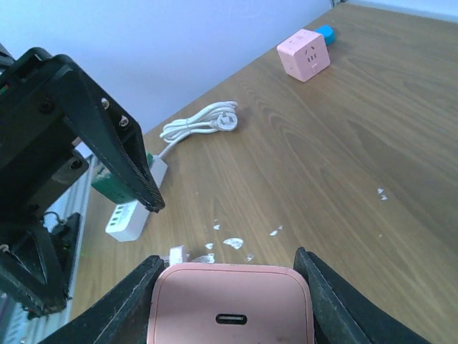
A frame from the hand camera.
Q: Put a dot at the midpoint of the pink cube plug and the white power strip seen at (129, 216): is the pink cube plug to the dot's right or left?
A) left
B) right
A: B
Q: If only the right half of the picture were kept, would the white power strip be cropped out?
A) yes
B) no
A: A
